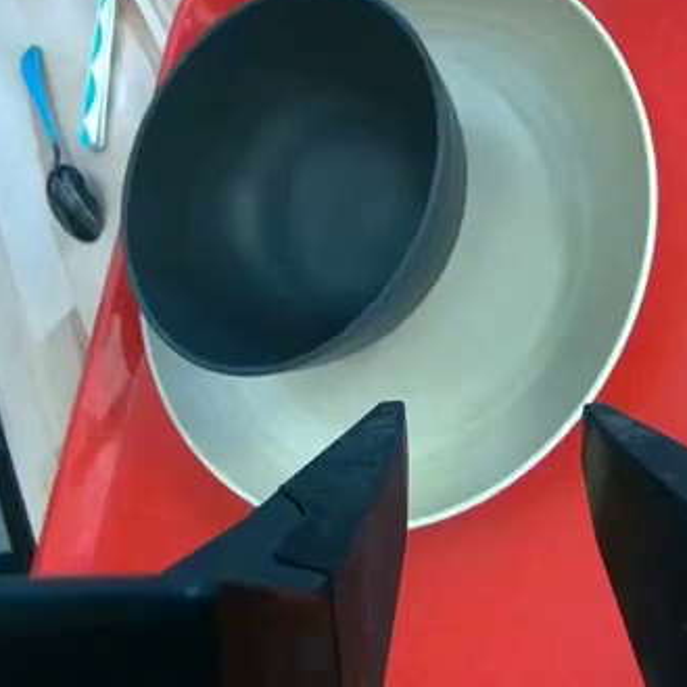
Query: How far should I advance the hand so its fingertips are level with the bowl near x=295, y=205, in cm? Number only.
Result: 21.8
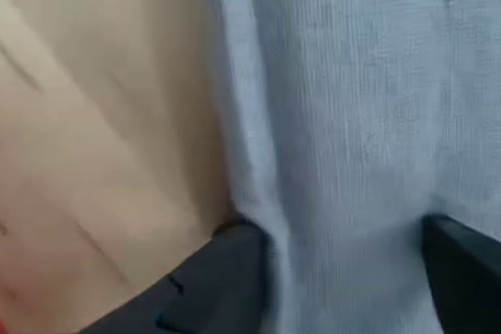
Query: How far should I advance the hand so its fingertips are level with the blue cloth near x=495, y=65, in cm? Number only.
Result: 0.6
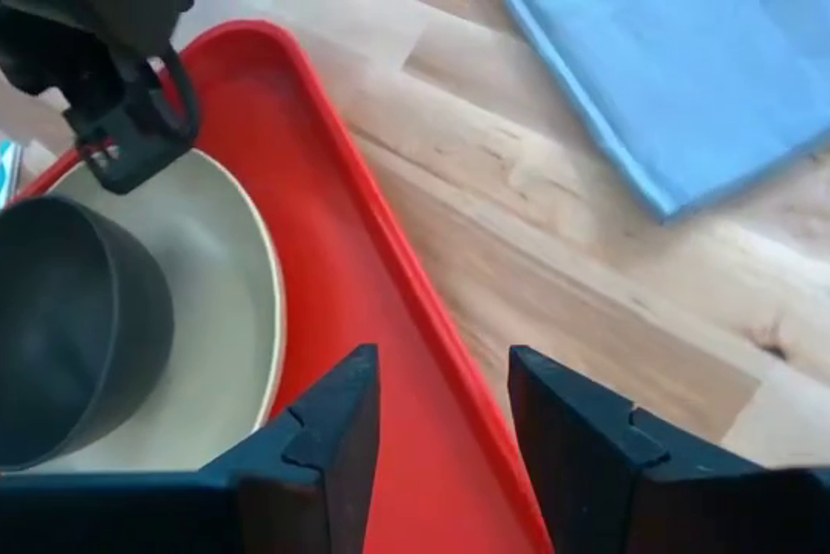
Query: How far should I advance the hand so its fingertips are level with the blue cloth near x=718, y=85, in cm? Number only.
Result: 14.8
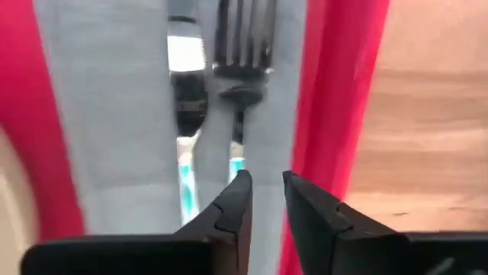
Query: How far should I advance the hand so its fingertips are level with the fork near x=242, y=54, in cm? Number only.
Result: 2.9
